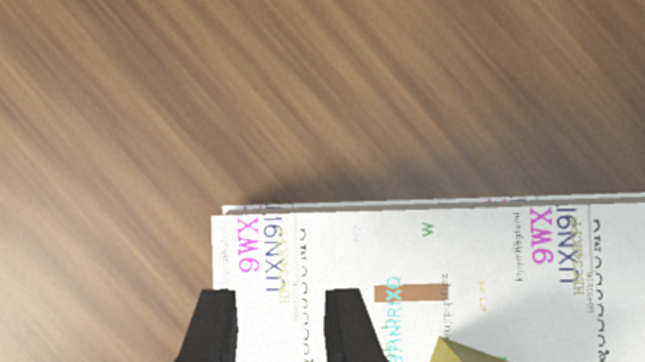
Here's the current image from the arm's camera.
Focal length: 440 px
point x=538, y=285 or the book nearest fingertips: The book
gripper move toward point x=577, y=323: 100 millimetres to the right, 40 millimetres down, 30 millimetres forward
